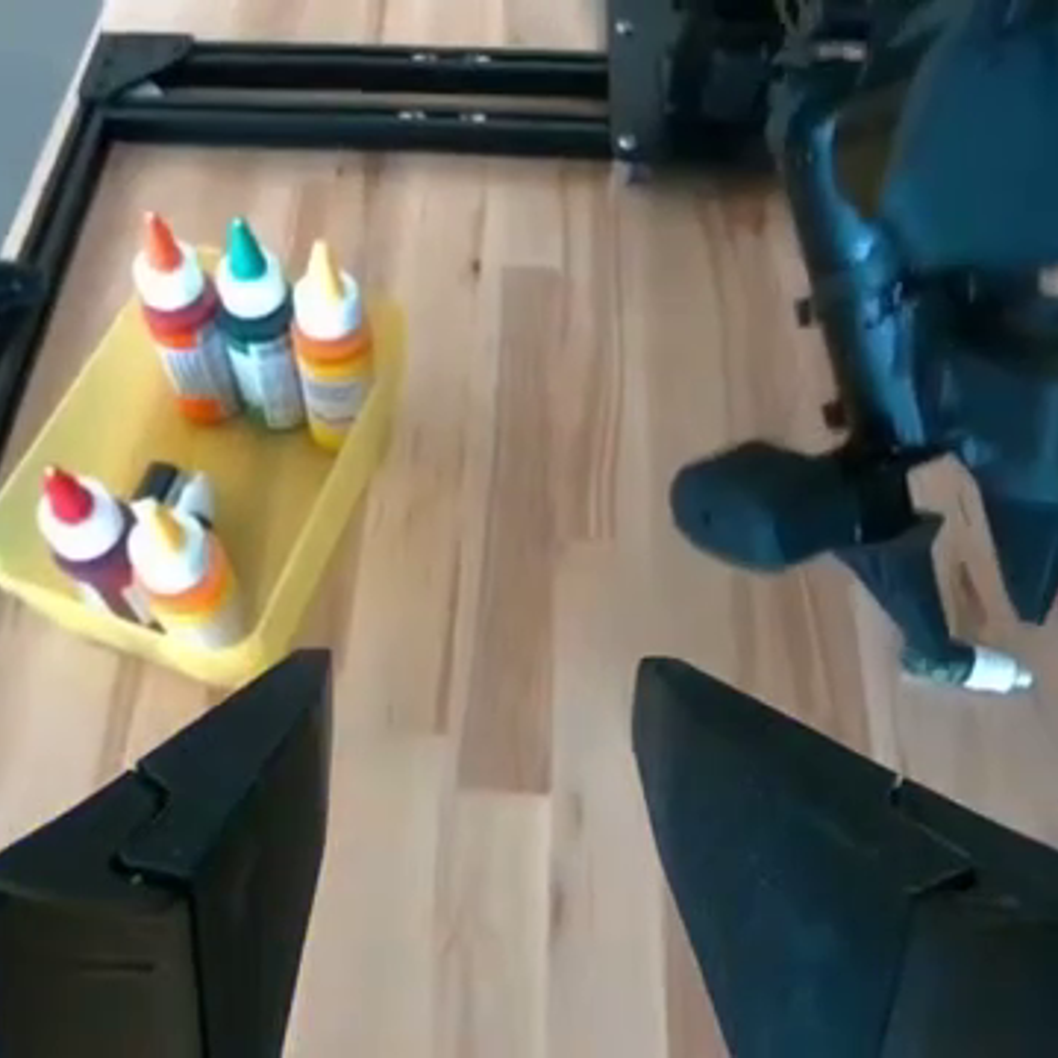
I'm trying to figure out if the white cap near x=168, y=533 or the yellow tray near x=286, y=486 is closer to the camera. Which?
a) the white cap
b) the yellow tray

a

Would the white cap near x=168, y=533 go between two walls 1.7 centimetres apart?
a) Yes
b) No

b

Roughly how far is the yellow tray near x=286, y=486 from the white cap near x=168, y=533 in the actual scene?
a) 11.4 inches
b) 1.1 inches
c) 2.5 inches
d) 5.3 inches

d

